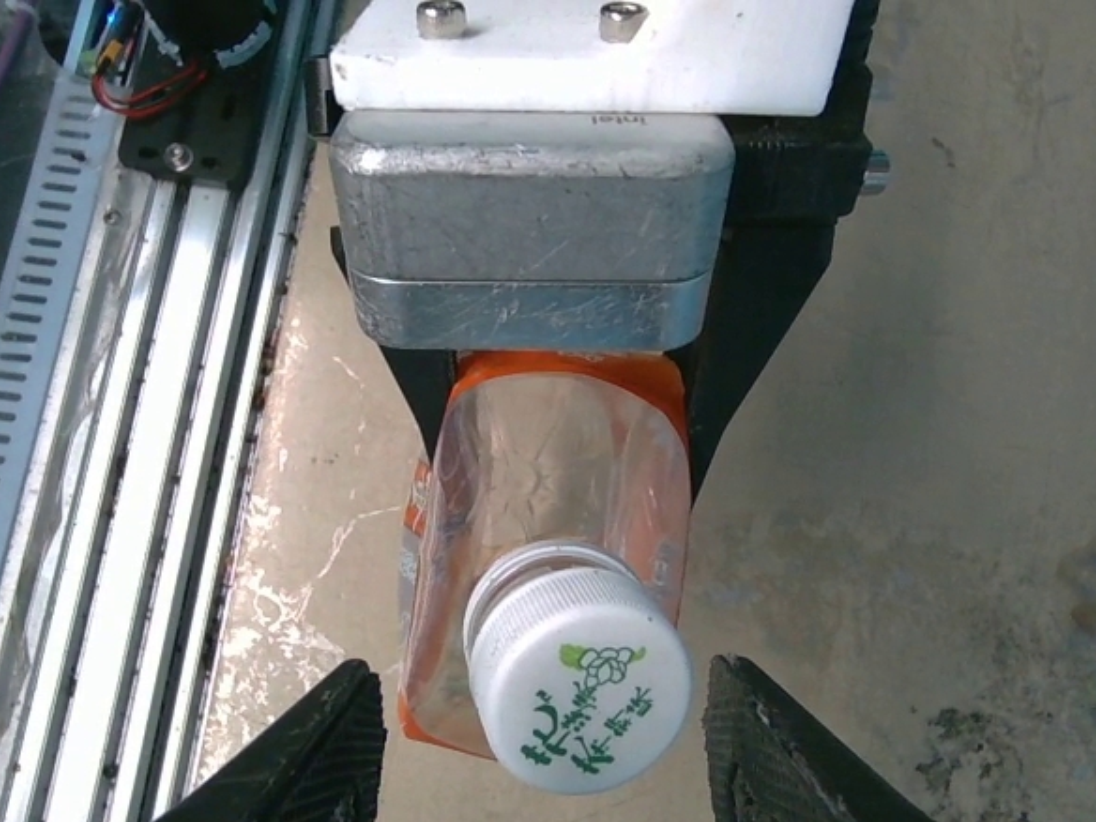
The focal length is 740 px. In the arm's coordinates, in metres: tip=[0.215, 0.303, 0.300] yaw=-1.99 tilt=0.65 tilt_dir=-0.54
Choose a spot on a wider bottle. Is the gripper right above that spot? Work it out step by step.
Wider bottle: at (545, 667)
Going straight down, the gripper lands at: (546, 696)
Offset right in the image ≈ -0.001 m
Offset up in the image ≈ 0.004 m
Image right, in the arm's axes = (cos(yaw), sin(yaw)) = (cos(-1.99), sin(-1.99)) = (-0.407, -0.913)
Image up, in the arm's axes = (-sin(yaw), cos(yaw)) = (0.913, -0.407)
Move = offset right × image right + offset up × image up = -0.001 × (-0.407, -0.913) + 0.004 × (0.913, -0.407) = (0.004, -0.001) m
Goal = tip + move = (0.215, 0.303) + (0.004, -0.001) = (0.219, 0.302) m
Distance to move = √(0.004² + (-0.001)²) = 0.004 m
Lined up (within 0.02 m)? 0.004 < 0.02, so yes
